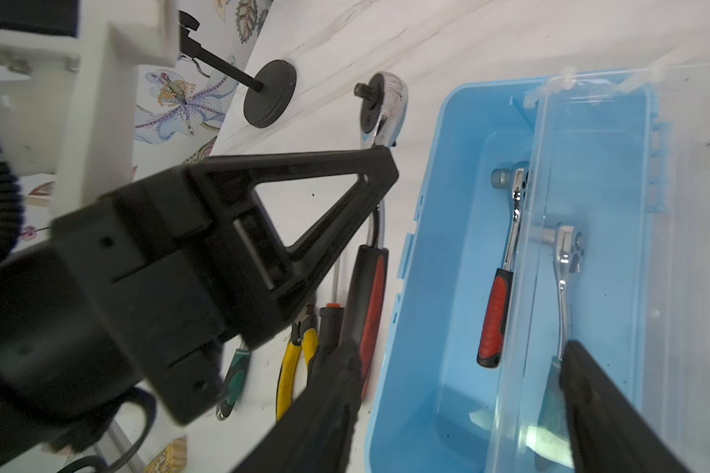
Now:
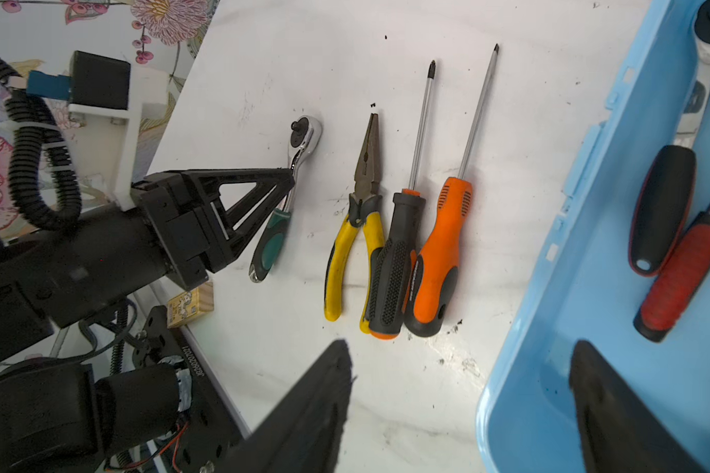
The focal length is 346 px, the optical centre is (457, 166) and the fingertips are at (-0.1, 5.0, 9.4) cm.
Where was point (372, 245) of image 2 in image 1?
[309, 356]
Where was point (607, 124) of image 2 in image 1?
[414, 230]
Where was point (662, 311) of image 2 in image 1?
[488, 343]
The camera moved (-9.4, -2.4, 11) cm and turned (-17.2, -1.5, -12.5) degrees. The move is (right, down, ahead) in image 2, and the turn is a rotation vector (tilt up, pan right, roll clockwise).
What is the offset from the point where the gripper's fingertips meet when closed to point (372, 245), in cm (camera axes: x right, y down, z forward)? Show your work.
Match in image 1: (309, 356)
Lens distortion: small
With the camera's turn undone = (309, 356) rotated by (17.2, 1.5, 12.5) degrees = (310, 206)
Disparity in x = 310 - 372 = -62 px
Pixels from centre = 310 - 457 = -147 px
Depth = (focal length * move right - pixels from centre * move ahead) / disparity = (346 * (-9.4) - (-147) * 11) / (-62) = (-3252.4 - (-1617)) / (-62) = -1635.4 / (-62) = 26.4 cm
Right of the camera: about -6.4 cm
Down from the camera: about 5.6 cm
From the fingertips = (right, down, depth) - fingertips = (-6.4, 5.6, 26.4) - (-0.1, 5.0, 9.4) = (-6.3, 0.6, 17.0) cm
Would closing now pinch that exact spot? no
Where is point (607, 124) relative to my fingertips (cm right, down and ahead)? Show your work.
Match in image 1: (414, 230)
Lens distortion: small
With the camera's turn undone = (414, 230) rotated by (17.2, 1.5, 12.5) degrees = (422, 116)
Disparity in x = 422 - 607 = -185 px
Pixels from centre = 422 - 457 = -35 px
Depth = (focal length * move right - pixels from centre * move ahead) / disparity = (346 * (-9.4) - (-35) * 11) / (-185) = (-3252.4 - (-385)) / (-185) = -2867.4 / (-185) = 15.5 cm
Right of the camera = (x - centre x) * depth / focal length = (607 - 457) * 15.5 / 346 = 6.7 cm
Down from the camera = (y - centre y) * depth / focal length = (124 - 166) * 15.5 / 346 = -1.9 cm
From the fingertips = (right, down, depth) - fingertips = (6.7, -1.9, 15.5) - (-0.1, 5.0, 9.4) = (6.8, -6.9, 6.1) cm
Would closing now pinch that exact spot? no
